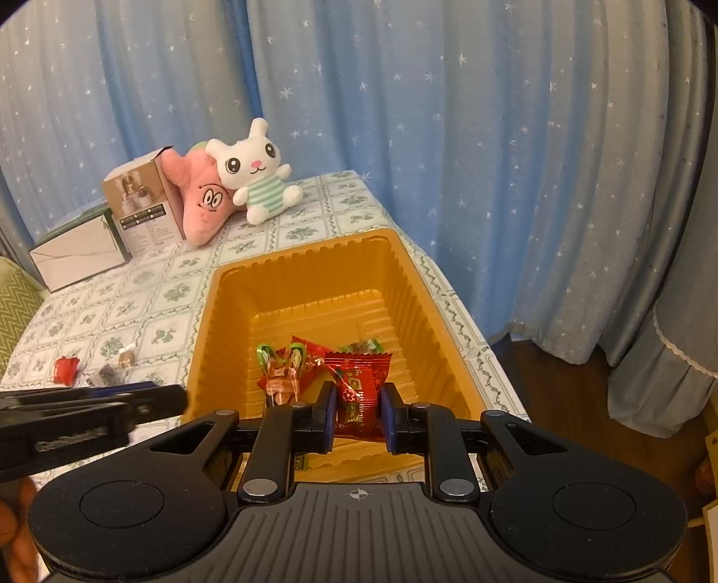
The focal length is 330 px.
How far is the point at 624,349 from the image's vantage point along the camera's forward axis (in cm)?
95.5

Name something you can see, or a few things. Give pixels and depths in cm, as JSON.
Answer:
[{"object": "red candy packet", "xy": [359, 386], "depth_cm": 13.9}, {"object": "orange tray", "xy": [225, 323], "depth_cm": 32.9}]

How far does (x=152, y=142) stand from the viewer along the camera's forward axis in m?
0.715

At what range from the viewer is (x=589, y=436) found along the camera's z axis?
89.6 centimetres

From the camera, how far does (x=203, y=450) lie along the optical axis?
0.067 m

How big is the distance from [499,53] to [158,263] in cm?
84.5

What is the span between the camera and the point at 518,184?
30.67 inches

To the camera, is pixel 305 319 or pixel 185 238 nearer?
pixel 305 319

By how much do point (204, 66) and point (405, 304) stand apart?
0.693 meters

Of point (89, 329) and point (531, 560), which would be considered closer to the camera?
point (531, 560)

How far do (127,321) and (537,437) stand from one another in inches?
20.97

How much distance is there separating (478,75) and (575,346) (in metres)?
0.964

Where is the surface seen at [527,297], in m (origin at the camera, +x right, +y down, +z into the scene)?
(0.592, -0.047, 1.069)

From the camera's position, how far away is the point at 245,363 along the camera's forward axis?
333mm

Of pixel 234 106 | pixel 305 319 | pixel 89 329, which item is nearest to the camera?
pixel 305 319

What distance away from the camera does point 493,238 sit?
865 millimetres

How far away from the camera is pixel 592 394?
1.005 metres

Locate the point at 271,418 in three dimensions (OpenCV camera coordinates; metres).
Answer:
(-0.024, 0.030, 0.087)
